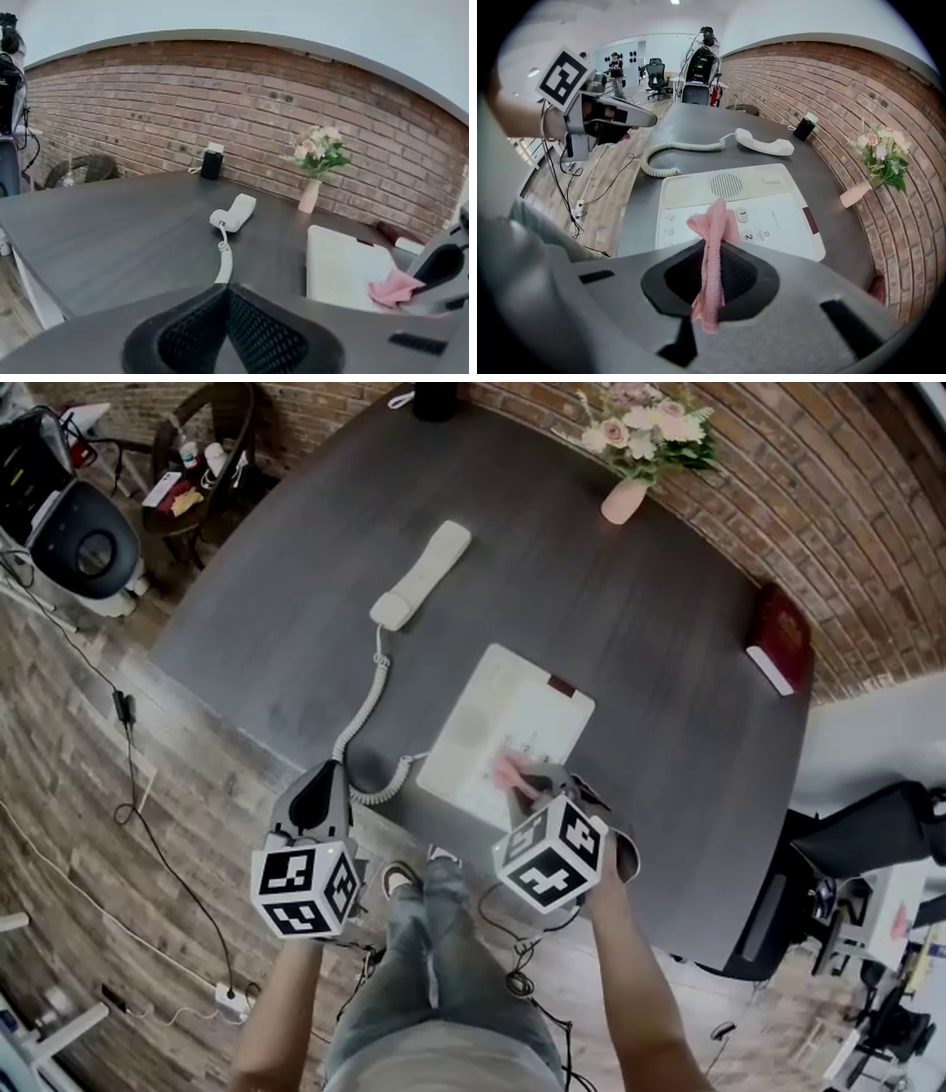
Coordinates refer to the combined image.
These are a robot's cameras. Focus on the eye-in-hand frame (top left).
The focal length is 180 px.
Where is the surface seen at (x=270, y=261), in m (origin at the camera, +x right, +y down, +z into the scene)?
(0.062, 0.125, 0.290)

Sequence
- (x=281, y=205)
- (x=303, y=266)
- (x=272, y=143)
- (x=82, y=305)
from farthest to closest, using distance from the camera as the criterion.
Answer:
1. (x=272, y=143)
2. (x=281, y=205)
3. (x=303, y=266)
4. (x=82, y=305)

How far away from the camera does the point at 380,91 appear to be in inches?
26.28

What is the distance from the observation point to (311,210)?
2.248 ft

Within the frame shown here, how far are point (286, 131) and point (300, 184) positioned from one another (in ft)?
0.824

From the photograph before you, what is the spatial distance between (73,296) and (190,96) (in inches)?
37.93

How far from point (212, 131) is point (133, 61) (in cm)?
75.6

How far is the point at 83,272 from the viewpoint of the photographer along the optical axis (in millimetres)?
148

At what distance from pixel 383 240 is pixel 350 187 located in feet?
0.894

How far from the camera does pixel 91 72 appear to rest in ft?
3.381

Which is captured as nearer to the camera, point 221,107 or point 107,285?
point 107,285

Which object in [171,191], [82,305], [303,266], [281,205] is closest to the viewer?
[82,305]

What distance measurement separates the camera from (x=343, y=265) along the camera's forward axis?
22.3cm

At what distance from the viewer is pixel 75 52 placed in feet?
3.206

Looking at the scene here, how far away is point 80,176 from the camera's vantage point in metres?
1.036

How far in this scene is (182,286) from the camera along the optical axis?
0.186 meters

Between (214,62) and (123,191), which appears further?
(214,62)

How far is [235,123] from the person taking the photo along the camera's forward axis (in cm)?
85.1

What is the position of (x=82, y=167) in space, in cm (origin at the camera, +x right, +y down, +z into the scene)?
(-105.6, -14.2, 102.7)

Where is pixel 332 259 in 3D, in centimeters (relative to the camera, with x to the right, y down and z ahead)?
(13.9, 10.2, 23.2)

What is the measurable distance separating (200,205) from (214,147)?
0.387 metres

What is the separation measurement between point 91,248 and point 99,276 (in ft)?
0.174
